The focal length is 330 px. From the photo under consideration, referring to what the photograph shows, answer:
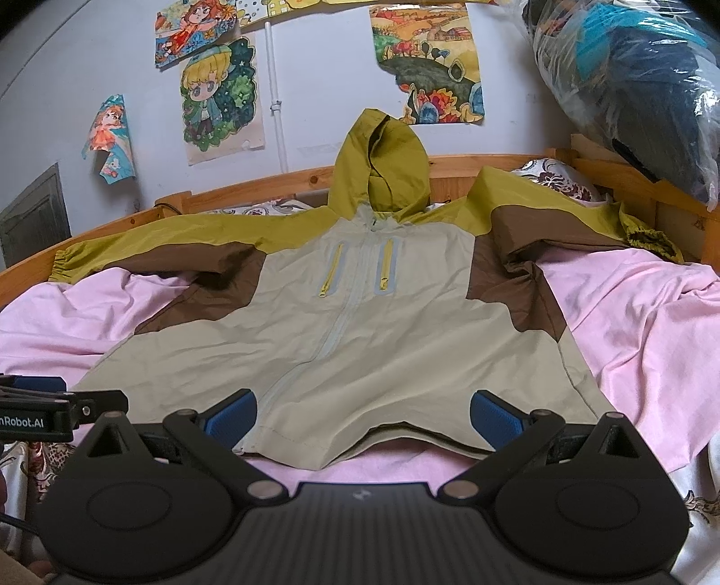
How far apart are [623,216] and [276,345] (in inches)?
21.95

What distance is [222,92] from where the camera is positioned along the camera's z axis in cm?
74.0

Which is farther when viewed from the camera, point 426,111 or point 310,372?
point 426,111

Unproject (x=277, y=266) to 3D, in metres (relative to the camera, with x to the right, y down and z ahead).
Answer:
(-0.144, -0.076, 0.549)

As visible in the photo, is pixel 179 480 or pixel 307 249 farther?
pixel 307 249

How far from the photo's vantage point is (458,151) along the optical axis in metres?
0.766

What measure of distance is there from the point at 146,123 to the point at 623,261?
49.45 inches

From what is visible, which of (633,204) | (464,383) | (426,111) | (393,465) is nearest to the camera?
(393,465)

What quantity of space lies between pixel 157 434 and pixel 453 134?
883 mm

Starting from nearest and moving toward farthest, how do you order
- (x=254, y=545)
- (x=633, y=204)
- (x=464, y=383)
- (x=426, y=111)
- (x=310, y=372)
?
1. (x=254, y=545)
2. (x=464, y=383)
3. (x=310, y=372)
4. (x=633, y=204)
5. (x=426, y=111)

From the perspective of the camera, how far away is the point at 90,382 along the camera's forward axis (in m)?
0.303

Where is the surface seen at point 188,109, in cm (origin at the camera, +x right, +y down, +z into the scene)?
(-52.2, -60.5, 76.4)

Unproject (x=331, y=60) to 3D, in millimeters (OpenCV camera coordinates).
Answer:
(-82, -658, 691)

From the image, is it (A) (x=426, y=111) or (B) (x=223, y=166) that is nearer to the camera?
(A) (x=426, y=111)

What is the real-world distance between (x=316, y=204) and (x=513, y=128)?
56.4cm

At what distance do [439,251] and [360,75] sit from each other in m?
0.575

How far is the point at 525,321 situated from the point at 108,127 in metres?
1.183

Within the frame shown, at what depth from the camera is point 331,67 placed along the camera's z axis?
2.300 ft

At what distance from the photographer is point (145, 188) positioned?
0.878 metres

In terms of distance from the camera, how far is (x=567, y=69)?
395 millimetres

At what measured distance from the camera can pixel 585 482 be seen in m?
0.049

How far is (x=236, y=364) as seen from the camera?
354 mm

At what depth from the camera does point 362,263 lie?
1.607 ft
